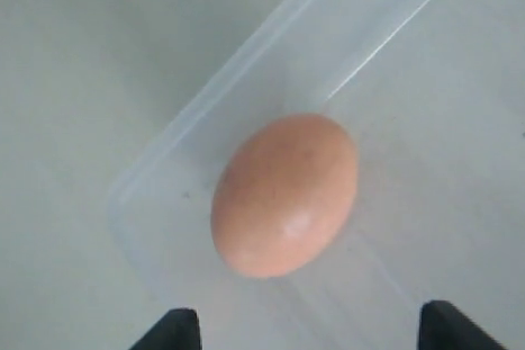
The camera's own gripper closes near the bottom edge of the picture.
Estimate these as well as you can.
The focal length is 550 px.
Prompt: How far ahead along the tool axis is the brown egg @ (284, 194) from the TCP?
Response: Roughly 2.1in ahead of the tips.

